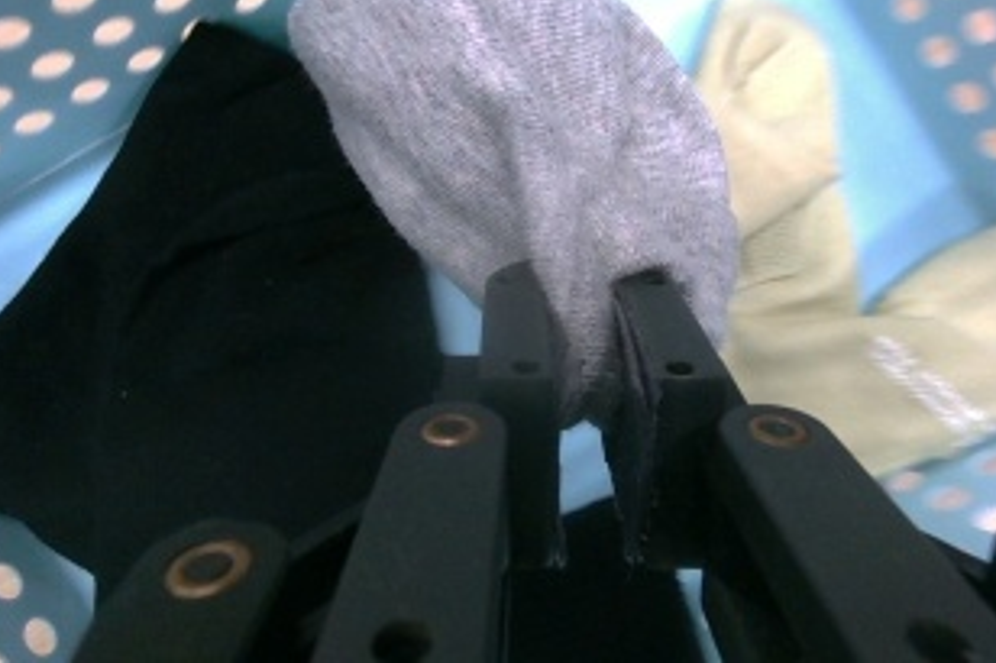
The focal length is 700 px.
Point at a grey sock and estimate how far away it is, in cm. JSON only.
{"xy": [528, 137], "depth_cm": 11.3}
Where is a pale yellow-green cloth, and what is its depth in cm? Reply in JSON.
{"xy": [913, 373], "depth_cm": 17.9}
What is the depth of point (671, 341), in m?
0.087
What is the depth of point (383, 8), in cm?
10.9
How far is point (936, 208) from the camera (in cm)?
21.0
